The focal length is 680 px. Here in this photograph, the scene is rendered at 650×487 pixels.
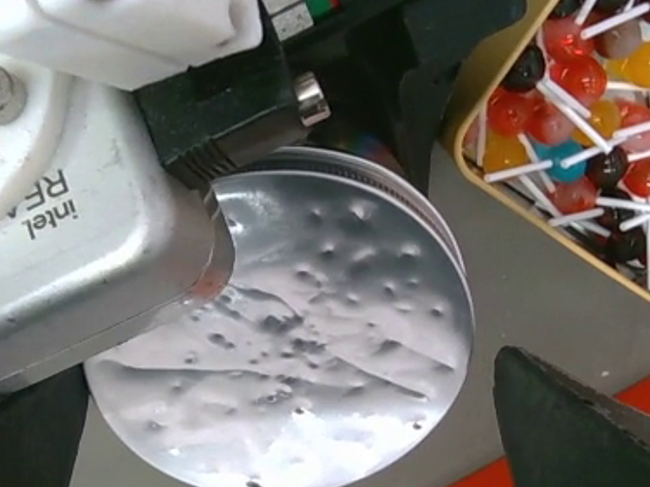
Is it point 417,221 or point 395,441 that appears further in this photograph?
point 395,441

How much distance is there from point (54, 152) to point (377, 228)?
0.079 m

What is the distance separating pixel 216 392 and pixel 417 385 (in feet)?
0.147

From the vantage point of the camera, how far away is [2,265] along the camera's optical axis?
2.61 inches

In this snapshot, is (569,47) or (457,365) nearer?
(457,365)

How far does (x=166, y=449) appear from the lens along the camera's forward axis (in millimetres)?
153

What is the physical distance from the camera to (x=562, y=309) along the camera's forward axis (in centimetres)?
27.0

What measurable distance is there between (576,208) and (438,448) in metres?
0.125

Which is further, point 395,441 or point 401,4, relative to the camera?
point 395,441

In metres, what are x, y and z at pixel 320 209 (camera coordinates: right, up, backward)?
(-0.001, 0.006, -0.132)

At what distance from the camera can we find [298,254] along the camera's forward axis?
5.32 inches

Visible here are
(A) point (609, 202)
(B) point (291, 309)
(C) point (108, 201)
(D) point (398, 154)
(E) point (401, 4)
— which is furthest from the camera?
(A) point (609, 202)

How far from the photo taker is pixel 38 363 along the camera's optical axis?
8.2 centimetres

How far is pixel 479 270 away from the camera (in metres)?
0.258

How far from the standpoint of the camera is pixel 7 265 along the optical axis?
0.066 metres

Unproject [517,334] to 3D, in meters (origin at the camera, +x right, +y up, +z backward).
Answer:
(0.077, -0.037, -0.273)

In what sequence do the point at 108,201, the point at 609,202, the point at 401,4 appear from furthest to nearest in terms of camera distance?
1. the point at 609,202
2. the point at 401,4
3. the point at 108,201

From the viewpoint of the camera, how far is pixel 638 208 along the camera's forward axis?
226 mm

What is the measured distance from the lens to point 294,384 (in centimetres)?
14.9

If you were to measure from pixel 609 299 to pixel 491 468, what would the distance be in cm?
9.2

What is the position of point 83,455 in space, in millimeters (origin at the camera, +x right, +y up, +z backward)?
(-101, -88, -275)

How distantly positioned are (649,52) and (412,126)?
0.089m

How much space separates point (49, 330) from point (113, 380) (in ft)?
0.258
